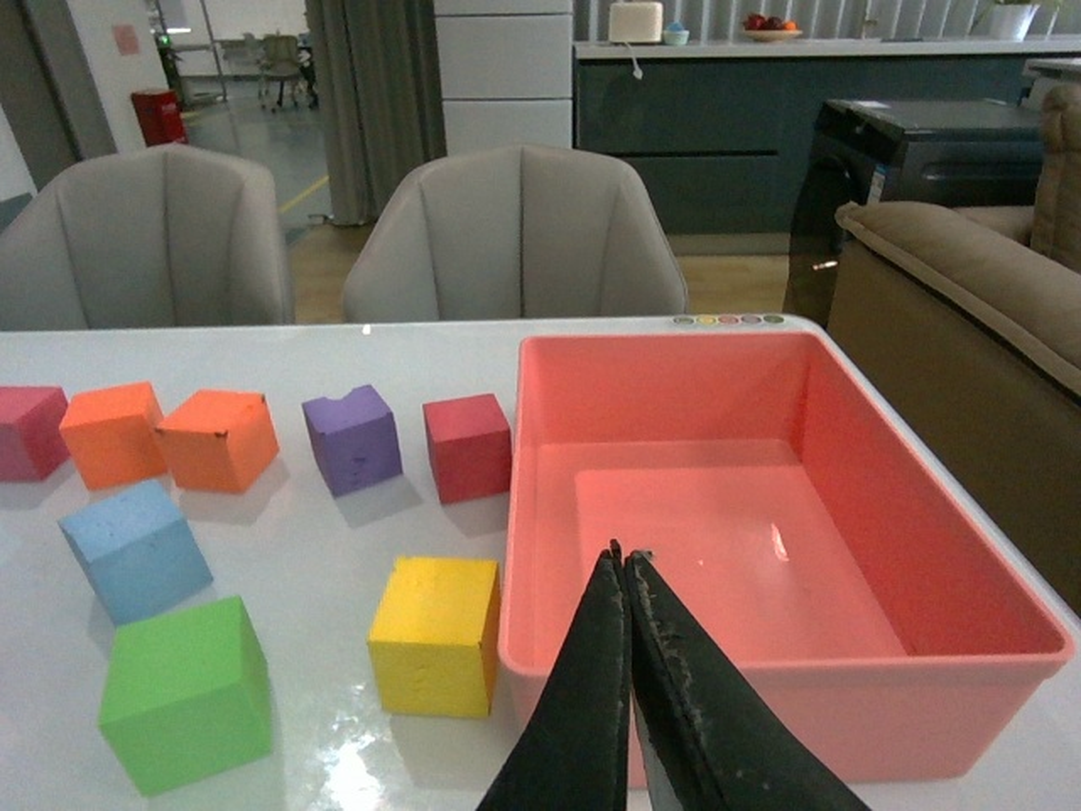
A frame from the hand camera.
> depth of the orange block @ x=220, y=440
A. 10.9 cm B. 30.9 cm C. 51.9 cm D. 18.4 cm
C
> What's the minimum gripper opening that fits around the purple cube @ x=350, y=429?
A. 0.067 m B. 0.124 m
A
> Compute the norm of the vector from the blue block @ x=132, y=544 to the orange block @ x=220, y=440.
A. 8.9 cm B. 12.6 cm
B
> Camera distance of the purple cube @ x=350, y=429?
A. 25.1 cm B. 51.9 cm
B
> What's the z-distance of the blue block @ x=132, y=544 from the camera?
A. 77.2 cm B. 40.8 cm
B
